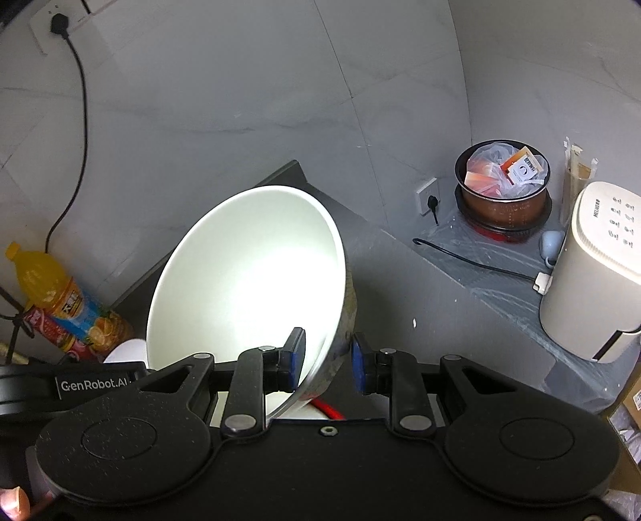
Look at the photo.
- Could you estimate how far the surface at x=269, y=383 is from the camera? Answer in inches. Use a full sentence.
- The surface at x=269, y=383 sits 3.7 in from the camera.
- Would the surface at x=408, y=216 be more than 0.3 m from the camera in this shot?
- yes
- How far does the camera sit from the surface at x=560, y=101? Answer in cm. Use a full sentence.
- From where the picture was taken, the surface at x=560, y=101 is about 43.2 cm away.
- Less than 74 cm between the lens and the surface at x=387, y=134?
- yes
